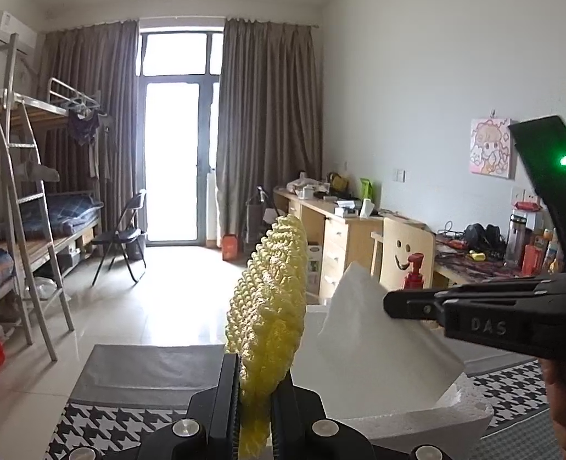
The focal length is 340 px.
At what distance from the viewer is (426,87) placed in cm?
196.9

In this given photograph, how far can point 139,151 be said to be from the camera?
3.467 m

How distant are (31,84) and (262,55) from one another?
271.5cm

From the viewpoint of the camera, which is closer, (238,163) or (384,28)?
(384,28)

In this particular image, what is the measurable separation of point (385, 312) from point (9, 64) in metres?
2.078

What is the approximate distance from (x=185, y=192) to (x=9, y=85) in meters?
2.579

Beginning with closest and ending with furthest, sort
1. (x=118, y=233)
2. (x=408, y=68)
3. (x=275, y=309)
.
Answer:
(x=275, y=309) < (x=408, y=68) < (x=118, y=233)

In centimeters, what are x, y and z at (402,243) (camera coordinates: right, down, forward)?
(48.6, 4.7, 131.6)

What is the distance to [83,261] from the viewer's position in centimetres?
301.3

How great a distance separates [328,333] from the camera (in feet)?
0.824

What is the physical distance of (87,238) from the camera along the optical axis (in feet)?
9.564

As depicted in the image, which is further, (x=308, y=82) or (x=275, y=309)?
(x=308, y=82)

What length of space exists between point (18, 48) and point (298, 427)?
12.937 feet

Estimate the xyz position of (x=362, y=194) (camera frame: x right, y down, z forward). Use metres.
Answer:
(0.662, -0.309, 2.782)

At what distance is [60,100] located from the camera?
213.9cm

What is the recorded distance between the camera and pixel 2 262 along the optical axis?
1.292m

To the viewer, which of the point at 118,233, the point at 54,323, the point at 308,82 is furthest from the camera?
the point at 308,82

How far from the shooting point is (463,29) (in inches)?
60.04

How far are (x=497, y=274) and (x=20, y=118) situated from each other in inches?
103.82

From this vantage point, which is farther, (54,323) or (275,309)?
(54,323)

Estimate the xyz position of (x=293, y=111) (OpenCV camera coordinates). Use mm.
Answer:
(144, -1371, 3753)

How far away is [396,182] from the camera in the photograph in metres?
2.409

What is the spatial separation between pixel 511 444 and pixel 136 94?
12.968ft
